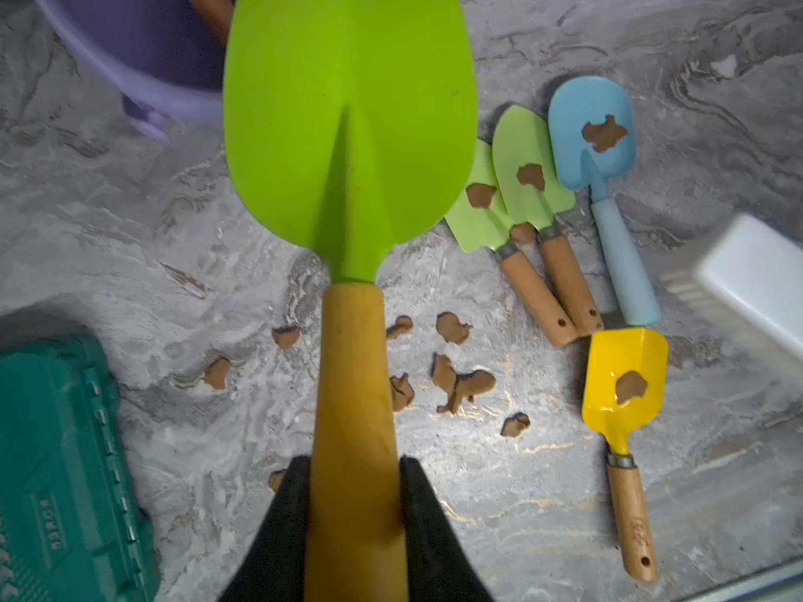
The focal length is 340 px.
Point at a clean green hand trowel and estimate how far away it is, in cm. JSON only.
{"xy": [350, 87], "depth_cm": 9.3}
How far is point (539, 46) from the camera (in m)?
0.309
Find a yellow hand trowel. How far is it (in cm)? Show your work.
Pixel: (627, 355)
Edges: (618, 536), (627, 329)
Size in the image = √((627 - 618)² + (536 - 329)²) = 207 px
Real size ≈ 16.5 cm
Depth = focal length × real size / size in the image = 340 × 16.5 / 207 = 27.1 cm
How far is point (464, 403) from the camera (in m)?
0.311
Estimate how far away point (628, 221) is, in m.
0.306
